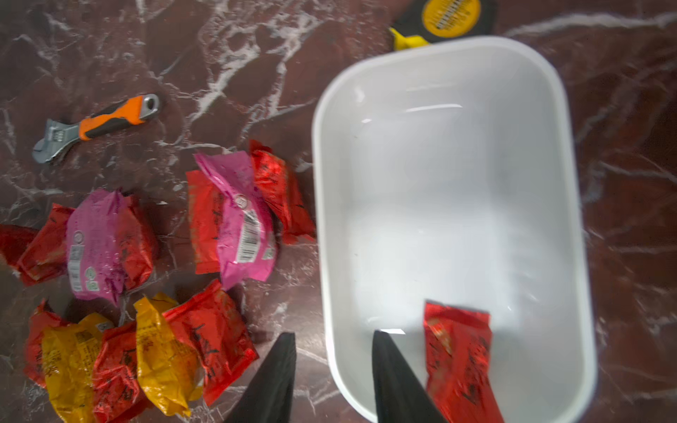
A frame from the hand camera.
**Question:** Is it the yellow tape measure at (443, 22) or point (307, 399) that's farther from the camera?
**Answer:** point (307, 399)

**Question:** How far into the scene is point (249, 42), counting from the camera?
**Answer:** 10.5 inches

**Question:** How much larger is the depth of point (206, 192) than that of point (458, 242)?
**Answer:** 1.7 inches

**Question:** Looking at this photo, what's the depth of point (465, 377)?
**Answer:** 6.9 inches

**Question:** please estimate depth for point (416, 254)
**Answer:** 8.8 inches

